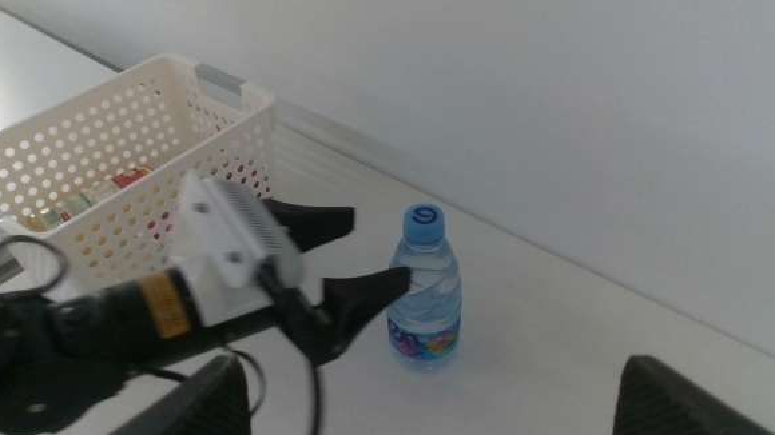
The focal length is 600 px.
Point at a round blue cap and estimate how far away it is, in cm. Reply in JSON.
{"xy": [424, 215], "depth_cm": 44.9}
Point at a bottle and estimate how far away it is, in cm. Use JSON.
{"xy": [424, 315], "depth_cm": 49.0}
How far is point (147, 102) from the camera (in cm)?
69.0
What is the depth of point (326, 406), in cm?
52.4
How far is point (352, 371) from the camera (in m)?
0.550
